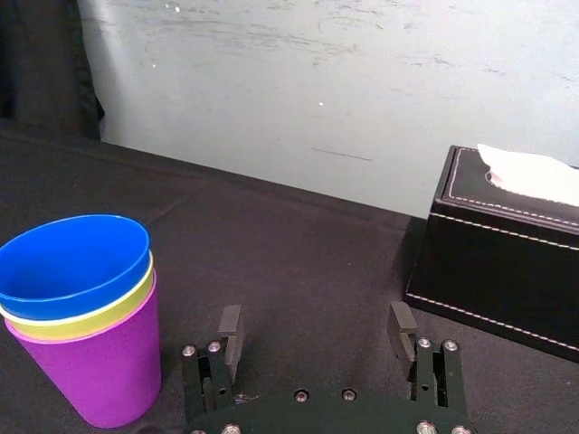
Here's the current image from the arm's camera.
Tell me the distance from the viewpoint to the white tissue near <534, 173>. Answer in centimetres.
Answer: About 25.1 cm.
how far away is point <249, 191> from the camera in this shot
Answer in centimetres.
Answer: About 43.7 cm.
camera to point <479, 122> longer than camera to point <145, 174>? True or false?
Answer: True.
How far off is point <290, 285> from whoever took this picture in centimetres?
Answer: About 29.7 cm.
